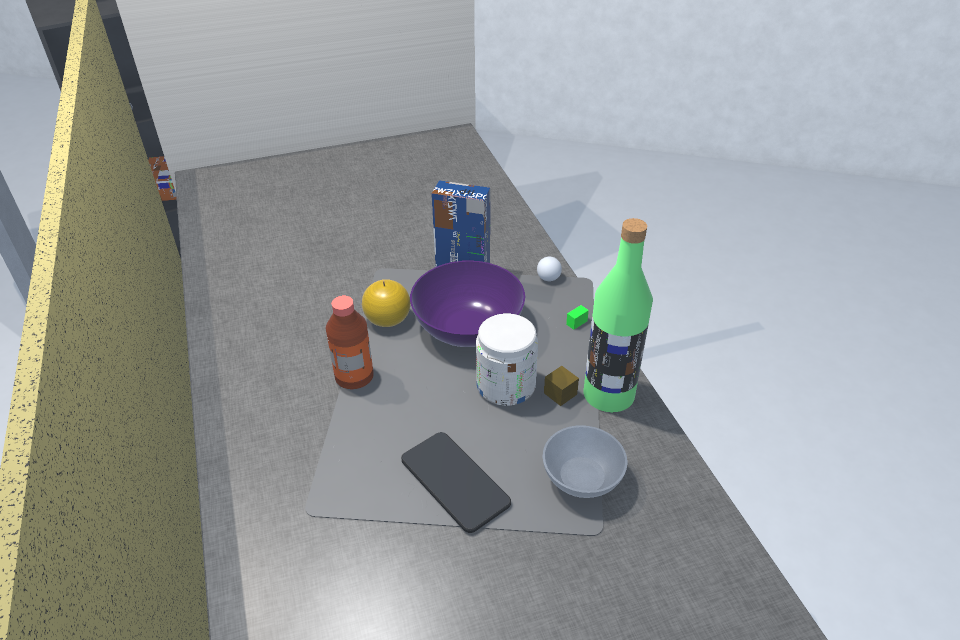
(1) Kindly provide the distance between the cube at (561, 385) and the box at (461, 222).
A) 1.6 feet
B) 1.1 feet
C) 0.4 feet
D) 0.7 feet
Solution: B
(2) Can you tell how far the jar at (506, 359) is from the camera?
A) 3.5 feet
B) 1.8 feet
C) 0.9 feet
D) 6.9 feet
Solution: A
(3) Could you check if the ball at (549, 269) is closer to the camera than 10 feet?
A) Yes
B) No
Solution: A
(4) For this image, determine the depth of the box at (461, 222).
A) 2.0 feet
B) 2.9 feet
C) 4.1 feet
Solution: C
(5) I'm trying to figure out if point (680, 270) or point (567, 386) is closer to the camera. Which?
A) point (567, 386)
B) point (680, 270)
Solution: A
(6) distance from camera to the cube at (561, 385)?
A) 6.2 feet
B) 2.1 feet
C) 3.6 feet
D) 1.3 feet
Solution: C
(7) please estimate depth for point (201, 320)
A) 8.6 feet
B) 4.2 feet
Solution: B
